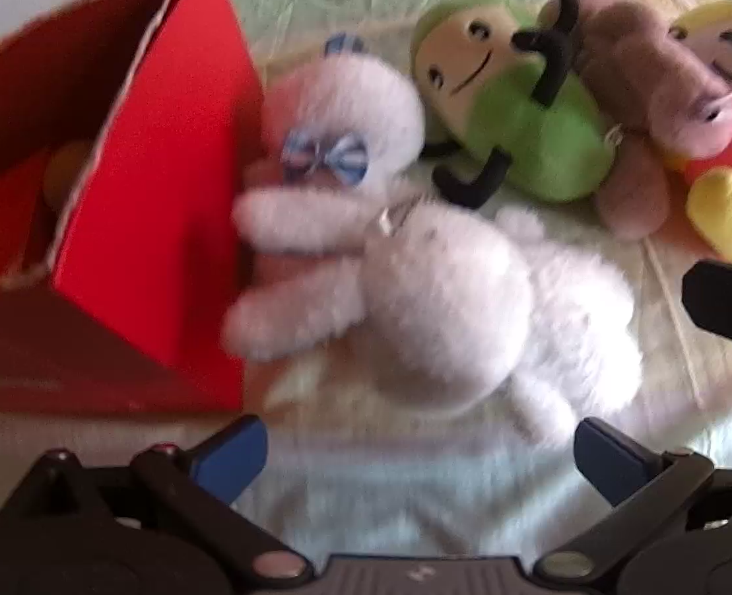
How far off is point (37, 282) from whoever took this picture (centimetres)? Format: JSON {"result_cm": 11.2}
I'd like the distance from the camera to point (417, 303). I need it in centimetres. Format: JSON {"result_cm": 15.4}
How far away from the viewer does point (726, 196) sit (centimetres)? Format: JSON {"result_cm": 15.9}
camera to point (389, 530) distance pls
I need it in centimetres. Format: JSON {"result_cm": 19.3}
Distance of point (458, 347) from the lens (centimetres)? Format: JSON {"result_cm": 15.4}
distance camera point (446, 265)
I need it in centimetres. Format: JSON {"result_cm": 15.6}
Does point (388, 528) lie beyond 30 centimetres of the camera? Format: JSON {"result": false}
